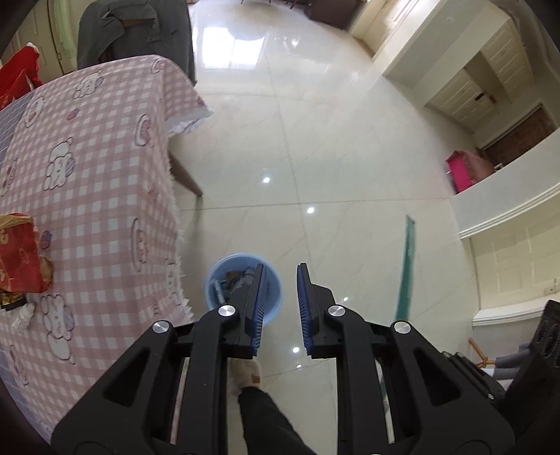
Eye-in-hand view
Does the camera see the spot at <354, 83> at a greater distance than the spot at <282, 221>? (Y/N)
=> Y
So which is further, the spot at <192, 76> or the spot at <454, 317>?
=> the spot at <454, 317>
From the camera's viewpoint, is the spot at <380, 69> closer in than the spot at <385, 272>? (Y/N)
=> N
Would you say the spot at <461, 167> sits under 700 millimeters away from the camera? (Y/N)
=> N
